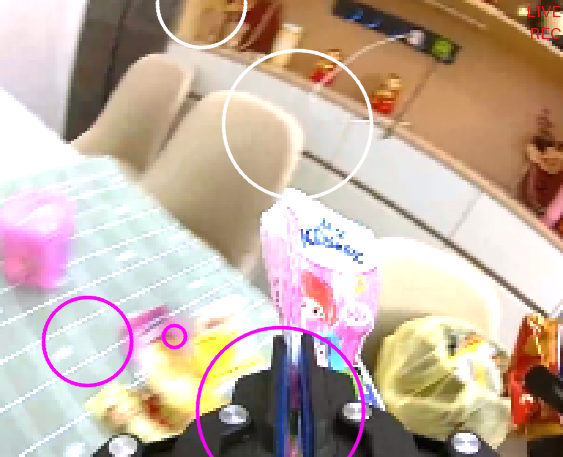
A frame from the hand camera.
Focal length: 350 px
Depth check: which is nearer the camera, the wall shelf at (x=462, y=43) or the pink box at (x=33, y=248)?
pink box
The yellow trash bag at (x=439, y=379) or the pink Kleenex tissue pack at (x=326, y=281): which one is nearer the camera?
pink Kleenex tissue pack
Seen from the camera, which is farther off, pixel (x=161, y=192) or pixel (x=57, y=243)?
pixel (x=161, y=192)
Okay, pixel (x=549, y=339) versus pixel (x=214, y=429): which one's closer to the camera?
pixel (x=214, y=429)
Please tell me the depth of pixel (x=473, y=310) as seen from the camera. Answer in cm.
54.2
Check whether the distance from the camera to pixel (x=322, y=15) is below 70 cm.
No
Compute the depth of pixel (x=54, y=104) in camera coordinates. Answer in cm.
171.2
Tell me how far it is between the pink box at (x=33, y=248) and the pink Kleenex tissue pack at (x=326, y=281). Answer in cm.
31.9
